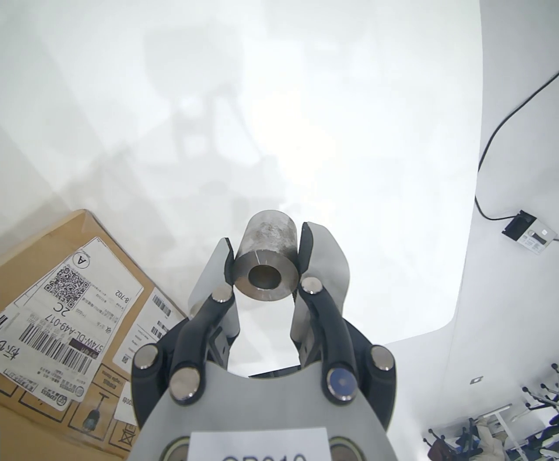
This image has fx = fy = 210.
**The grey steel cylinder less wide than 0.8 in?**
No.

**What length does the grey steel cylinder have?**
Around 2.1 in.

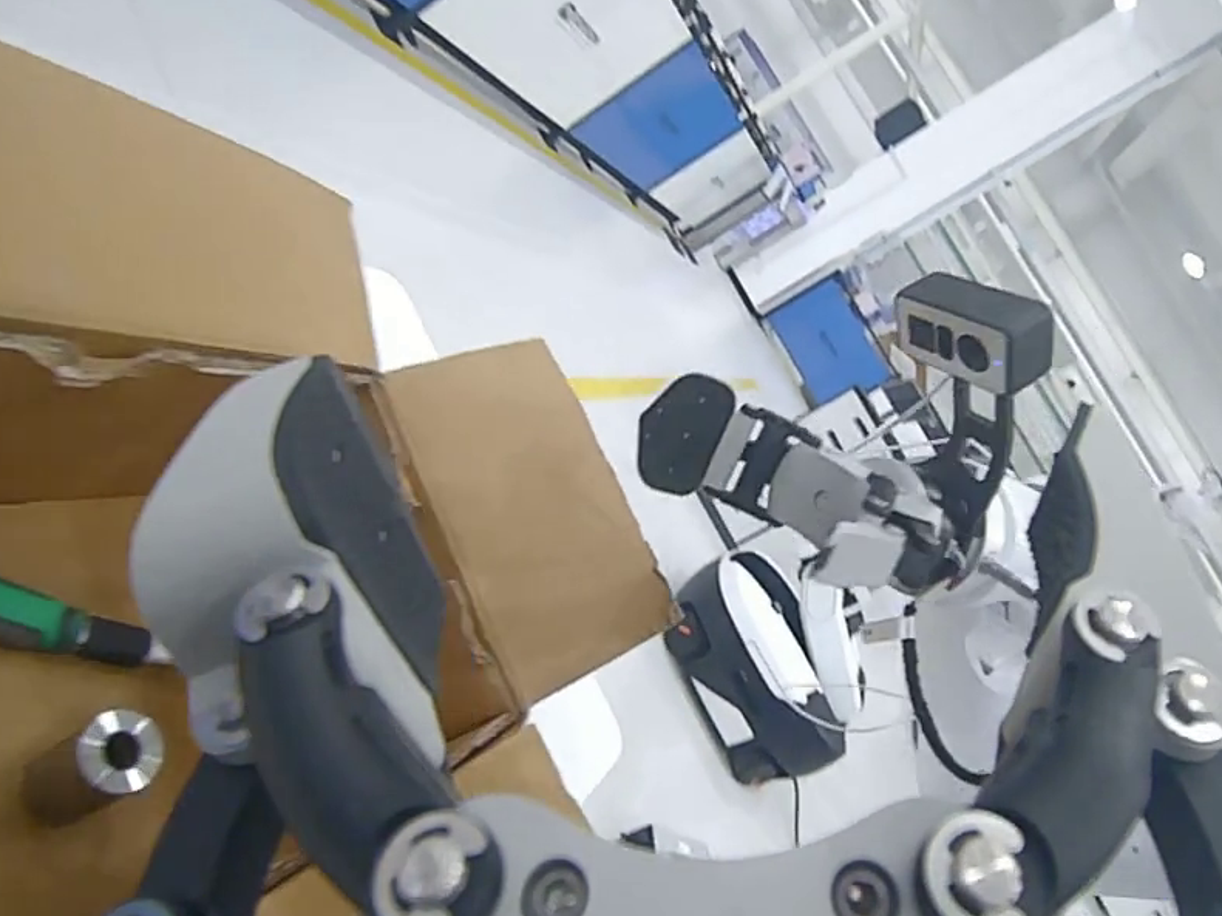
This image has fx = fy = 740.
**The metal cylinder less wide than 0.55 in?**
No.

